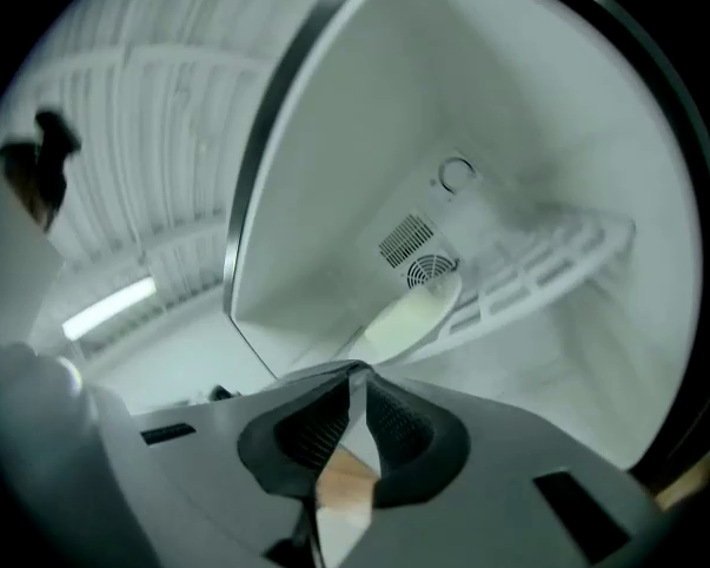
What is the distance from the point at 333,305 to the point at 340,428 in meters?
0.262

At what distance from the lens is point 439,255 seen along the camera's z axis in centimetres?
26.0

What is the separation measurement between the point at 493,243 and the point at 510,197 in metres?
0.067

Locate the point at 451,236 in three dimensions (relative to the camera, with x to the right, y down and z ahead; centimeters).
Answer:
(14.3, -7.1, 24.0)

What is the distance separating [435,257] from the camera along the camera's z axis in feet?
0.872

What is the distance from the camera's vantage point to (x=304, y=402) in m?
0.065

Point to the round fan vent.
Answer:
(430, 269)

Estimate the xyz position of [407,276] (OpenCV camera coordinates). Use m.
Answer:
(0.093, -0.013, 0.302)

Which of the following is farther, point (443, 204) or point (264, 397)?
point (443, 204)

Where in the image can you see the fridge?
(329, 180)

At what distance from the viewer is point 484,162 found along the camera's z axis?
174 mm

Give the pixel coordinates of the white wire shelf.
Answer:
(543, 264)

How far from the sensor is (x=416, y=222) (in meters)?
0.258

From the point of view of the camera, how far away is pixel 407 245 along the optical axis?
0.281m

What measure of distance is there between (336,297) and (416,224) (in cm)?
19.8

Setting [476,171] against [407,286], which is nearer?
[476,171]

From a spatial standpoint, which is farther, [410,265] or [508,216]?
[410,265]

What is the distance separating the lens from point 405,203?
25.2cm

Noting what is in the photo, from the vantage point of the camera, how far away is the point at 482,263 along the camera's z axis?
9.08 inches
